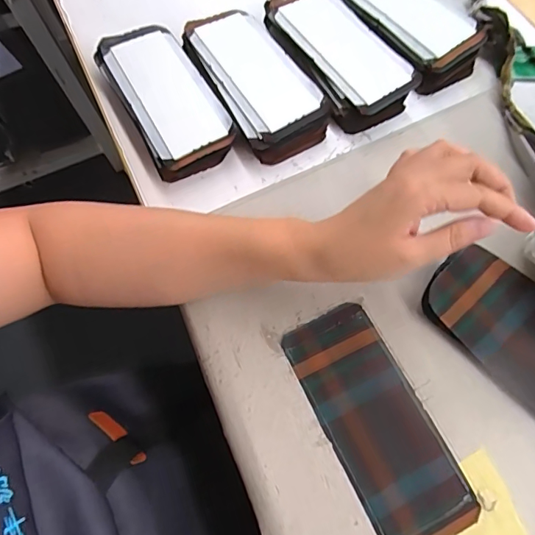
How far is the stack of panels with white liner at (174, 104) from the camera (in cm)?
42.9
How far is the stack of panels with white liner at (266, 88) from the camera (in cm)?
43.8
